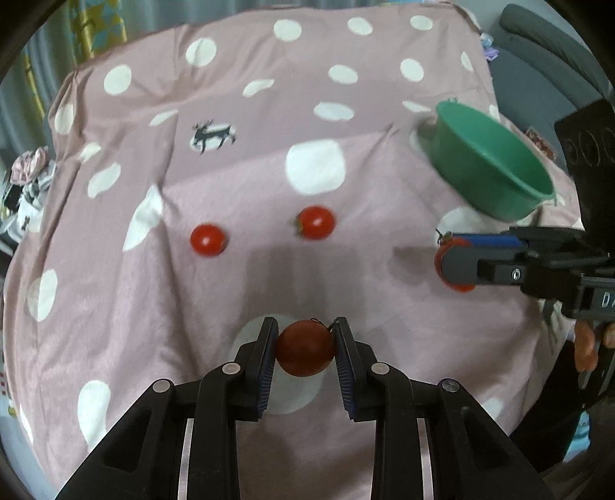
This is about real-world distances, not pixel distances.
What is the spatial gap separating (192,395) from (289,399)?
0.089 m

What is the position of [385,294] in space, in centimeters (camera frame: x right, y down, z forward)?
(6.2, 2.5, 17.7)

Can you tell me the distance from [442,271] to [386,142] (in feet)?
0.653

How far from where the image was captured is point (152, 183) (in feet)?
0.627

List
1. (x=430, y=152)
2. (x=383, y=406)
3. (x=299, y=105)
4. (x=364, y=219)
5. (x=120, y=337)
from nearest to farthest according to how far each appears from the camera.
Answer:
(x=383, y=406), (x=120, y=337), (x=364, y=219), (x=430, y=152), (x=299, y=105)

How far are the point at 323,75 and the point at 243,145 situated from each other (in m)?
0.310

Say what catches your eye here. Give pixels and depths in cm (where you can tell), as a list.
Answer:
- grey chair [546,65]
- small red tomato [306,350]: 10.0 cm
- pink dotted cloth [346,289]: 17.9 cm
- green bowl [496,162]

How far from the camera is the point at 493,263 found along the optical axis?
8.2cm

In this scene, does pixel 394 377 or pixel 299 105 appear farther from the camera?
pixel 299 105

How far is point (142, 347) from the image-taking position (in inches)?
4.95

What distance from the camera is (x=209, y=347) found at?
0.492 feet

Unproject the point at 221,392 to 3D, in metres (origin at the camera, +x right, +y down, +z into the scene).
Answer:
(-0.027, 0.041, 0.065)

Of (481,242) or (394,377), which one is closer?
(394,377)

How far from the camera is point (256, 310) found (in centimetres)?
16.8

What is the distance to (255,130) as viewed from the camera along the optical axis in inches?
11.42

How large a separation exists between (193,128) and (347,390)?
394 millimetres

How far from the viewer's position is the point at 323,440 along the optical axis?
0.402 feet

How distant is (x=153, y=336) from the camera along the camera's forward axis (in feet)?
0.413
